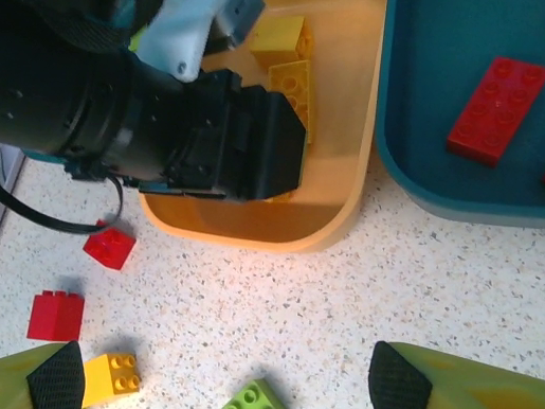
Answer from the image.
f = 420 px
Query: How far should the hand move laterally to line up with the long red brick at (496,105), in mm?
Result: 170 to the right
Query: Gripper needs to go left or right to reach the yellow brick at (115,375)?
Result: left
Query: Which direction along the image's vertical axis must the gripper shift to point at the long red brick at (496,105)?
Result: up
